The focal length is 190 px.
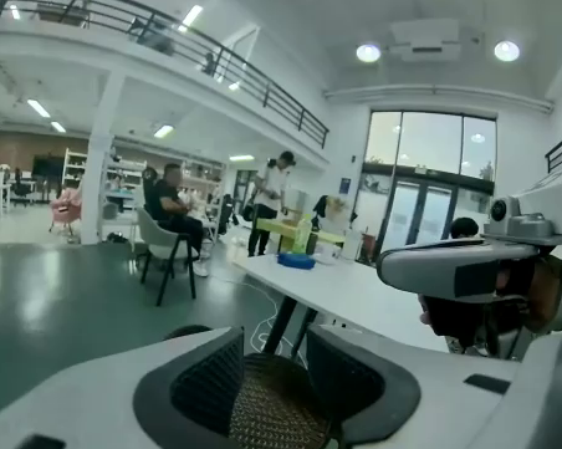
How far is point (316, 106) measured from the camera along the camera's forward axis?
5.153 metres

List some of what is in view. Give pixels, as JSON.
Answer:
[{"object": "woven seat", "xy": [274, 419]}]

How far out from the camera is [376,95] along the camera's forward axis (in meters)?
4.467

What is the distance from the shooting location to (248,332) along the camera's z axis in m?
1.314

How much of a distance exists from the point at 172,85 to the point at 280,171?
6.944 ft

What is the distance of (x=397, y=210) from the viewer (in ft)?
15.548

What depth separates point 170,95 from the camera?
2.410m

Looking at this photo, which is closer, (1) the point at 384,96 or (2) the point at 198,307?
(2) the point at 198,307

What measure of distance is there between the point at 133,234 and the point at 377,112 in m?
6.680

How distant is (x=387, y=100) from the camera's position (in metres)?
4.355

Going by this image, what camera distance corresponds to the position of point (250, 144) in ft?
15.543

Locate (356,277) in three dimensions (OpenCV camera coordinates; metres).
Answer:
(0.333, 0.233, 0.785)

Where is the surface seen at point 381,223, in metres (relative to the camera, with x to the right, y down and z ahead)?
(2.798, -0.052, 4.968)

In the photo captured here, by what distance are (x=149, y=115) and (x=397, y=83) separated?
608.9 cm

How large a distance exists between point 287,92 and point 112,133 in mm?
3832

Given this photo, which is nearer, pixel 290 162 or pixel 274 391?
pixel 274 391

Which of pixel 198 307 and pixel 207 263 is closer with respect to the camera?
pixel 198 307

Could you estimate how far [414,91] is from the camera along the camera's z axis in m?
3.761
